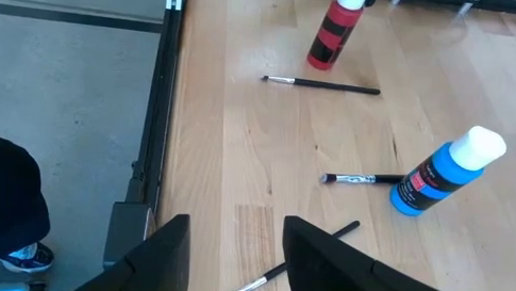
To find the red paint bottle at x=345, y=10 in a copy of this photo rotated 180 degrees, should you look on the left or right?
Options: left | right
left
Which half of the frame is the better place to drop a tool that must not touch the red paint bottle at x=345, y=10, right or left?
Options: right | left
left
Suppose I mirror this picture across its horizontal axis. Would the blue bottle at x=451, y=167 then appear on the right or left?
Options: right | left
right
